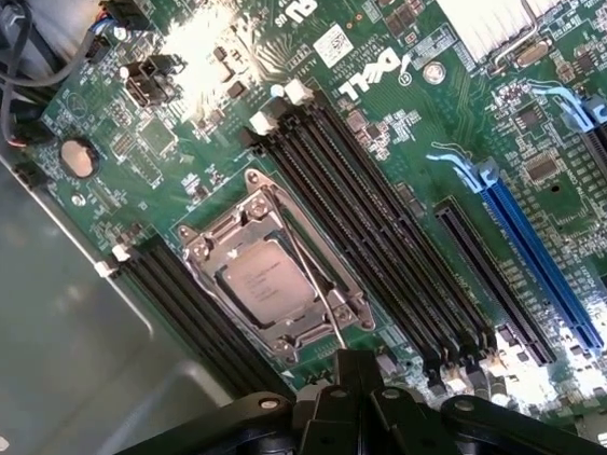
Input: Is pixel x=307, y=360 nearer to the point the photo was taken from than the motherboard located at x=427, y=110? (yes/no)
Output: no
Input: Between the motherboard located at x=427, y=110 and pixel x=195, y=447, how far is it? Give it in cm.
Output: 14cm
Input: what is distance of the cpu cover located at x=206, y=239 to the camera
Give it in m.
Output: 0.23m
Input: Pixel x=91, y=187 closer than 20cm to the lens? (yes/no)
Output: no
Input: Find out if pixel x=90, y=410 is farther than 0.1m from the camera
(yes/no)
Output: yes
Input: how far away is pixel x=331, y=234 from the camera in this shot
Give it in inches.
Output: 8in
